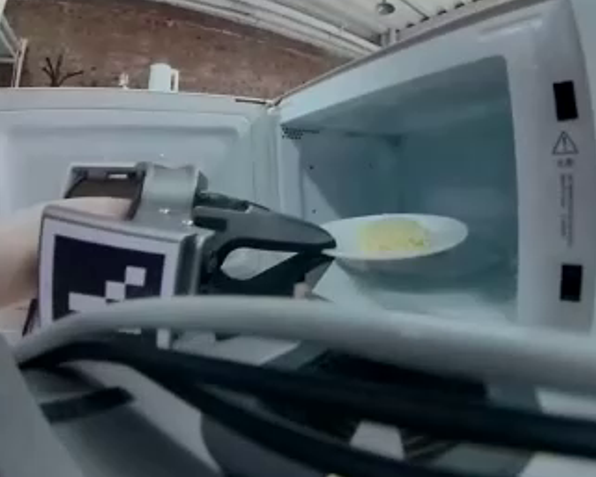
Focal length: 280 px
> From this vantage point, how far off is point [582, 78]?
0.064 m
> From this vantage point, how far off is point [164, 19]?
1.807 m
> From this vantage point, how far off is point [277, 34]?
2.302 m
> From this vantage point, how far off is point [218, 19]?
2.006 m
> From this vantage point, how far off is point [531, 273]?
0.110 m
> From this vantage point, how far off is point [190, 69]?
2.020 m
